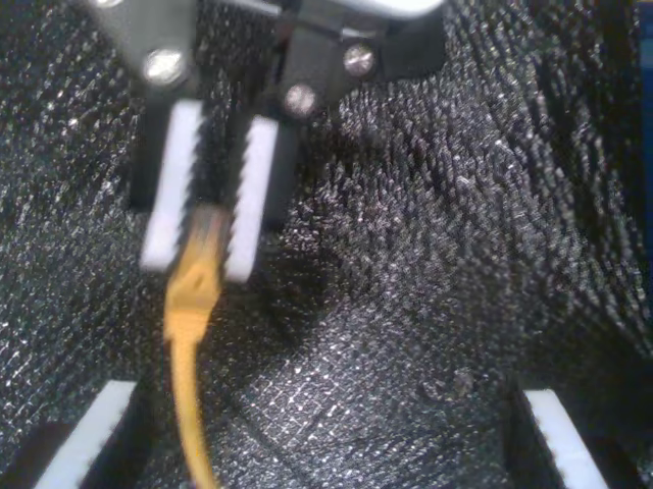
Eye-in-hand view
- the surface at <582, 185> further than 200 mm from cam
Reply YES or NO.
- YES
- Does the surface at <419, 363> lie beyond 720 mm of the camera? Reply YES or NO.
- NO
- Estimate the distance between the camera and the surface at <519, 311>. (in mm) A rough figure will do.
- around 463 mm
- Can you tell how far the surface at <6, 235> is from the camera? (in mm) A rough figure will do.
- around 421 mm
